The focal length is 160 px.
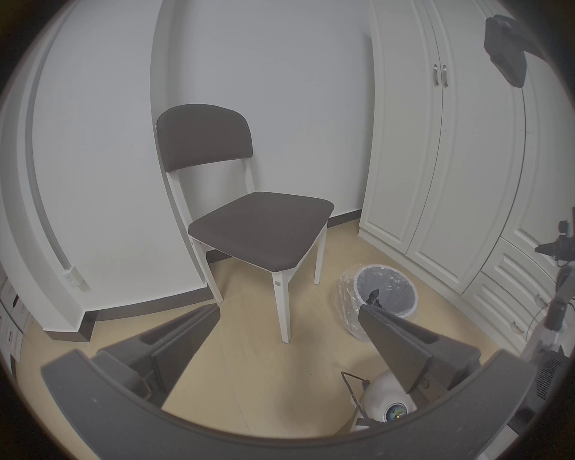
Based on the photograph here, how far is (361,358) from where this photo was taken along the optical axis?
43.6 centimetres

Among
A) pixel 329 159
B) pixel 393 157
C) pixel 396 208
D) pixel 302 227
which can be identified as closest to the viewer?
pixel 302 227

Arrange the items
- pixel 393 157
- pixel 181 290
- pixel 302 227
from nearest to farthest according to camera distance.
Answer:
1. pixel 302 227
2. pixel 181 290
3. pixel 393 157

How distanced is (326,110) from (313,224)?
2.724 feet

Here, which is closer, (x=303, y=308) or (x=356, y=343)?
(x=356, y=343)

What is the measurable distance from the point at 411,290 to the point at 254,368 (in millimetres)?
615

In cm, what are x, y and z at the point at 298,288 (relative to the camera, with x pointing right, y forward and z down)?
(5.4, 74.8, 29.2)

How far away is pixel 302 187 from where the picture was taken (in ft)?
3.187

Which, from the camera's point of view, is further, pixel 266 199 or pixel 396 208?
pixel 396 208

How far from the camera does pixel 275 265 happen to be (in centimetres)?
29.0

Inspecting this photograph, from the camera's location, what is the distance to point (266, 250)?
0.317m

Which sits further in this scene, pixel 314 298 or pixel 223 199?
pixel 223 199

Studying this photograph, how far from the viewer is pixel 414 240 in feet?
2.352

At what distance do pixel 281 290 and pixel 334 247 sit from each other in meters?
0.763

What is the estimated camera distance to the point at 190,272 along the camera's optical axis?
1.897ft

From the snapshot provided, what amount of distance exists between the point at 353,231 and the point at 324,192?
0.416 meters

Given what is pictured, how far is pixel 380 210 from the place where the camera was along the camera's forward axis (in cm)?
88.8

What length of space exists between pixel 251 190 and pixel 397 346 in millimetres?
726

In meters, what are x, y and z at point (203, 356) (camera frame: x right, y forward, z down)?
(-0.324, 0.443, 0.483)

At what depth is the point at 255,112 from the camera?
0.648 meters

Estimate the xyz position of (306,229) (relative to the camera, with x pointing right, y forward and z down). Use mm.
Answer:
(46, 387, -2)

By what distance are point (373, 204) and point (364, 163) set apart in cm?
42.2

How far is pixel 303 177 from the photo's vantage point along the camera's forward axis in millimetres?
940
